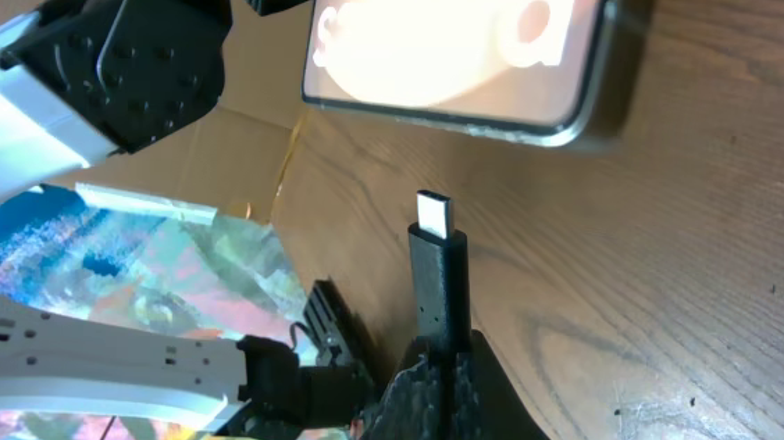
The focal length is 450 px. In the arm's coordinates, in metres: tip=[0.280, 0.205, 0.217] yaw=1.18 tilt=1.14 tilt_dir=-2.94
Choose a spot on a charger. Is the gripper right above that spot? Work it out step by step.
Charger: at (442, 285)
Spot straight below the gripper: (776, 394)
Offset right in the picture ≈ 0.014 m (measured parallel to the ground, though from here the point appears left of the landing spot)
Offset up in the picture ≈ 0.014 m
Picture right, in the arm's axes = (cos(yaw), sin(yaw)) = (cos(1.18), sin(1.18)) = (0.381, 0.925)
Picture up, in the arm's axes = (-sin(yaw), cos(yaw)) = (-0.925, 0.381)
Move = offset right × picture right + offset up × picture up = 0.014 × (0.381, 0.925) + 0.014 × (-0.925, 0.381) = (-0.008, 0.018) m
New position = tip + move = (0.280, 0.205) + (-0.008, 0.018) = (0.272, 0.223) m
Length of the move = √((-0.008)² + 0.018²) = 0.01970 m
Lined up (within 0.02 m)? 0.01970 < 0.02, so yes
